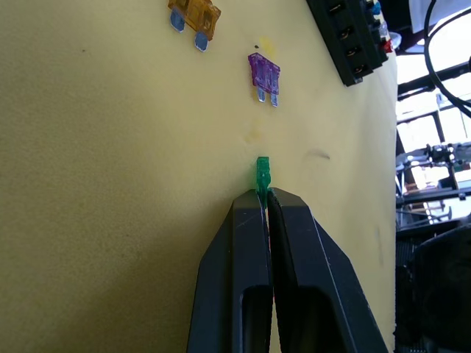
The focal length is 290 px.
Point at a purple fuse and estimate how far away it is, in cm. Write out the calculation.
Location: (263, 75)
Edge pixels: (262, 55), (271, 104)
Size in pixels = sqrt((271 - 262)**2 + (104 - 55)**2) = 50 px
Physical size ~ 2.1 cm
Depth = focal length * physical size / size in pixels = 290 * 2.1 / 50 = 12.2 cm
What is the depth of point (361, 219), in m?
0.185
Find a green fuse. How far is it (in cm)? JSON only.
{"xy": [262, 173], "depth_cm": 10.3}
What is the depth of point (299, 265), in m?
0.061
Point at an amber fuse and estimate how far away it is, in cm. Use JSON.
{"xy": [194, 16], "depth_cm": 9.8}
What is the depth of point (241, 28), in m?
0.123
